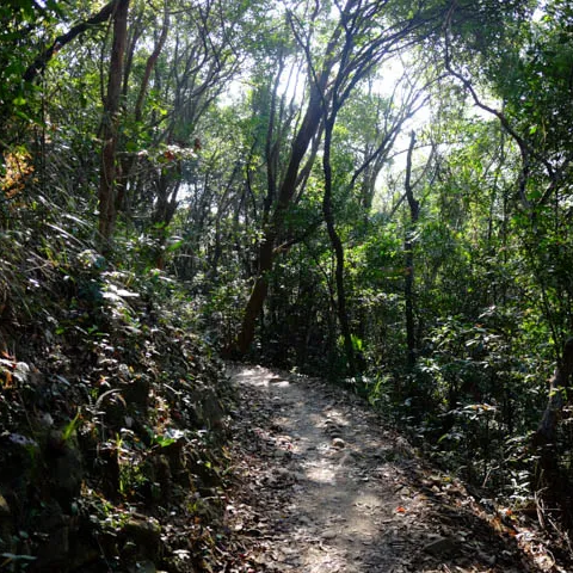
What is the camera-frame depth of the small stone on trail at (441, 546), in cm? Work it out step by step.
Opposite edges: (424, 549), (454, 544)
Real size parallel to the image plane: about 26.4 cm
Size in the image = sqrt((454 - 424)^2 + (549 - 544)^2) = 30 px
Focal length: about 560 px
Depth = focal length * real size / size in the image = 560 * 26.4 / 30 = 492.8 cm
